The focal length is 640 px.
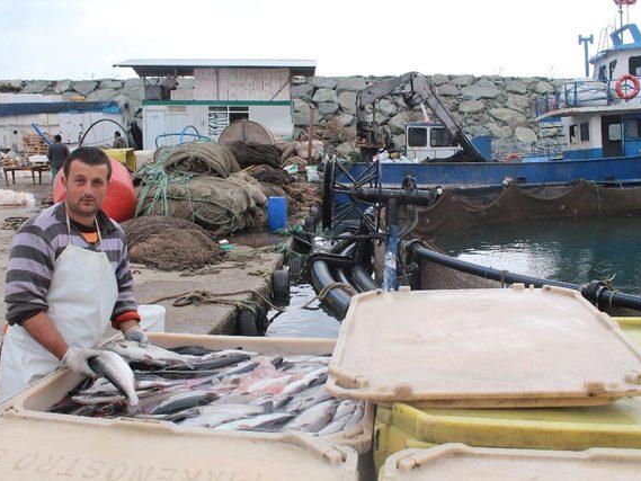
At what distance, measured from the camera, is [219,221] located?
11089 millimetres

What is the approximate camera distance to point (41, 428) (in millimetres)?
2117

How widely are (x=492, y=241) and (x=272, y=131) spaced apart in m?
10.4

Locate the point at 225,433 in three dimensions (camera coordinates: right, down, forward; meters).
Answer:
(-0.30, 0.60, 2.01)

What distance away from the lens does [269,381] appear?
2.75 metres

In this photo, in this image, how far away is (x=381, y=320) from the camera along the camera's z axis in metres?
2.63

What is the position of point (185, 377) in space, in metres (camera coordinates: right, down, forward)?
(-0.61, 0.62, 2.91)

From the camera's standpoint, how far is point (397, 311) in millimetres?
2737

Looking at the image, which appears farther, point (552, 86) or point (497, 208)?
point (552, 86)

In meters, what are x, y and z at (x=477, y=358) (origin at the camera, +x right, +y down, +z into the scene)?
(0.52, 0.40, 2.15)

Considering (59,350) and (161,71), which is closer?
(59,350)

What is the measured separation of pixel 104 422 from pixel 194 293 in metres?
4.72

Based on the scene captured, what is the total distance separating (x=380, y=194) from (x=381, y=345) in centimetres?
435

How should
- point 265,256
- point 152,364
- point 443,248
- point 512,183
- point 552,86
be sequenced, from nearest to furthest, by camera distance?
1. point 152,364
2. point 265,256
3. point 443,248
4. point 512,183
5. point 552,86

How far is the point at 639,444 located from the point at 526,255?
13716 millimetres

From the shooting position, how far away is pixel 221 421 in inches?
92.6

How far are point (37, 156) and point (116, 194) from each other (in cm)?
1399

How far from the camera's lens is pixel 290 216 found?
47.0 ft

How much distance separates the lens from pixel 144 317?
15.4 feet

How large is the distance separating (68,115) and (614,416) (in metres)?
26.2

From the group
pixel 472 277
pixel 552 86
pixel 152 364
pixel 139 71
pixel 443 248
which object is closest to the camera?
pixel 152 364

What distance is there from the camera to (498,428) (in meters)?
1.80

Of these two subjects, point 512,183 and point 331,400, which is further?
point 512,183
